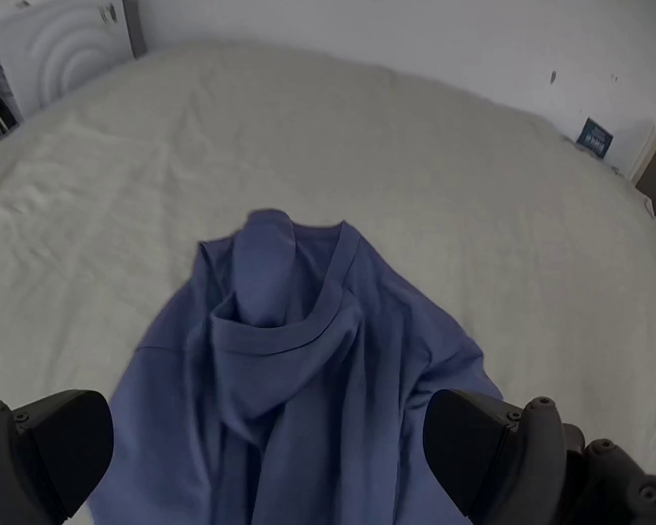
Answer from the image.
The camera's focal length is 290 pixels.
Under 30 cm from the camera, the shirt near (282,387)?
[A] No
[B] Yes
Answer: B
Of the spot at pixel (402,97) and the spot at pixel (321,287), which one is farther from the camera?
[A] the spot at pixel (402,97)
[B] the spot at pixel (321,287)
Answer: A
please estimate depth for the spot at pixel (322,440)
[A] 14.9 cm
[B] 33.6 cm
[C] 22.4 cm
[D] 10.0 cm
Answer: A
